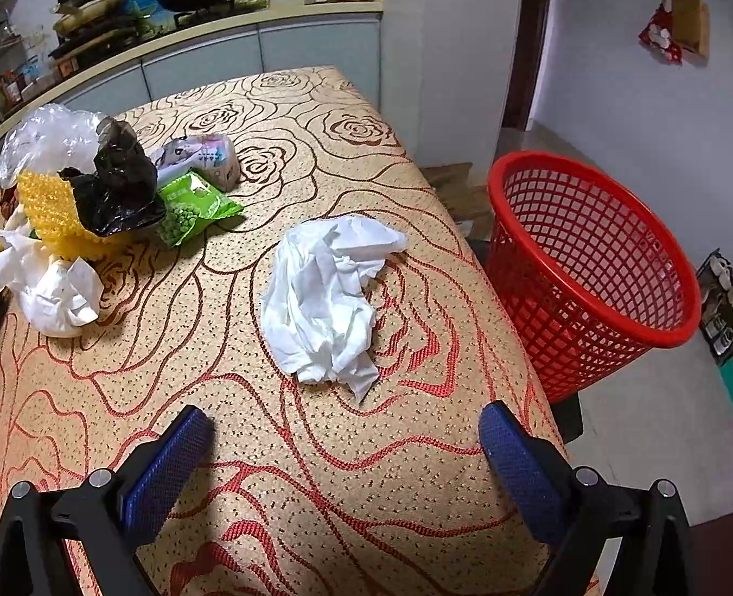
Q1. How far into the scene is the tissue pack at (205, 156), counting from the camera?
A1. Approximately 0.173 m.

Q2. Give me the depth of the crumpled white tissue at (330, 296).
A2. Approximately 0.111 m.

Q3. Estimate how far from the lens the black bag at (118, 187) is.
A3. Approximately 0.120 m.

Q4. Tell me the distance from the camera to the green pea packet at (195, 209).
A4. Approximately 0.165 m.

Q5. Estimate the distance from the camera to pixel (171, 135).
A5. Approximately 0.274 m.

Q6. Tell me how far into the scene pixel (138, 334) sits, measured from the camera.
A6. Approximately 0.129 m.

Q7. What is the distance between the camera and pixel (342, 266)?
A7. Approximately 0.127 m.

